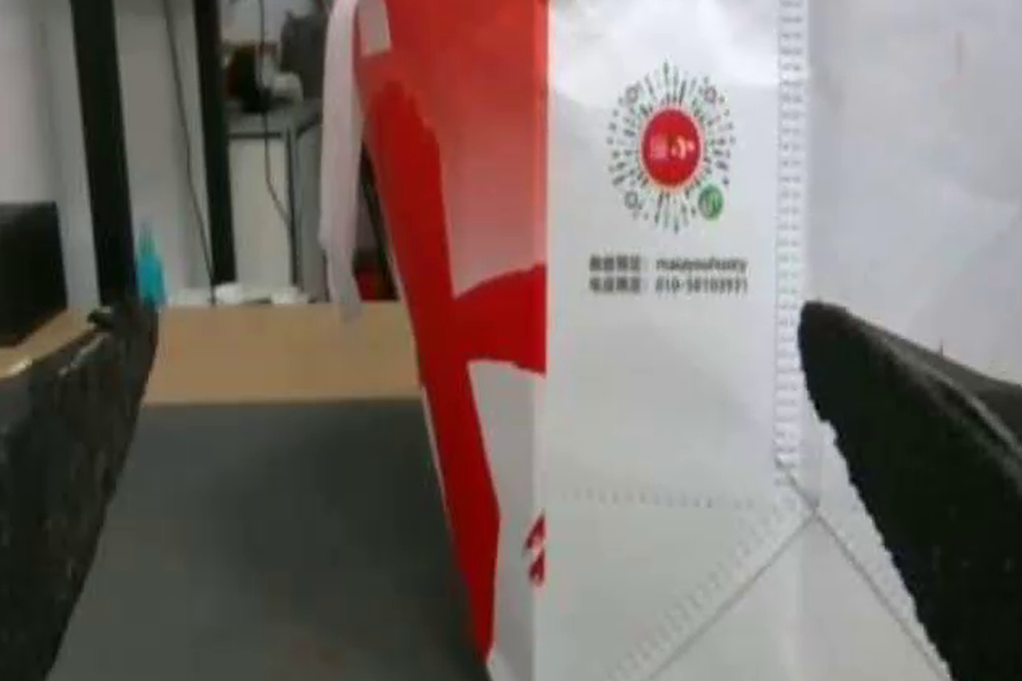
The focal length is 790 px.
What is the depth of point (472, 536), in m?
0.346
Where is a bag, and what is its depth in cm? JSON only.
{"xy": [712, 62], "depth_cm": 28.6}
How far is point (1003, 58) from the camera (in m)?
0.273
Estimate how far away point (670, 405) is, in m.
0.295
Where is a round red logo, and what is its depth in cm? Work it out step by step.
Position in the image: (670, 142)
Edge pixels: (641, 148), (701, 148)
Apparent span = 701 - 641 = 60 px
Real span ≈ 2.2 cm
Distance from the camera = focal length × real span / apparent span = 790 × 2.2 / 60 = 29.0 cm
